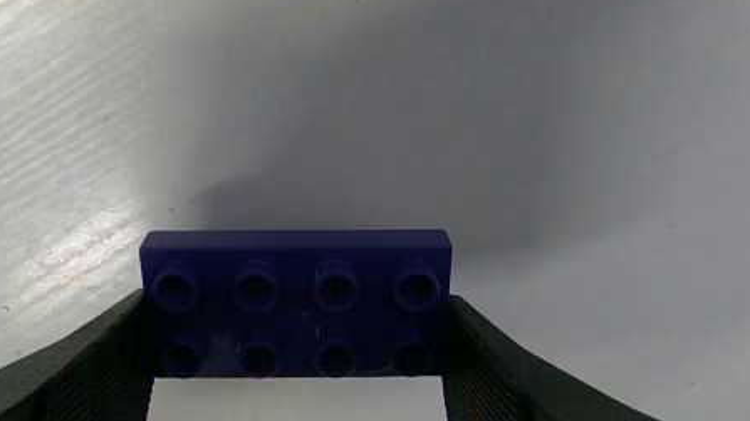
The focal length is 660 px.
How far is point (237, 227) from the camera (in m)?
0.156
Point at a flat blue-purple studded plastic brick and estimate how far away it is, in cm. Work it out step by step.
Position in the image: (296, 297)
Endpoints: (151, 303), (448, 303)
Size in the image = 448 - 151 = 297 px
Actual size ≈ 6.0 cm
Distance from the camera = focal length * actual size / size in the image = 660 * 6.0 / 297 = 13.3 cm
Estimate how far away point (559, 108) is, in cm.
14.7
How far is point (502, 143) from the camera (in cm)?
15.0
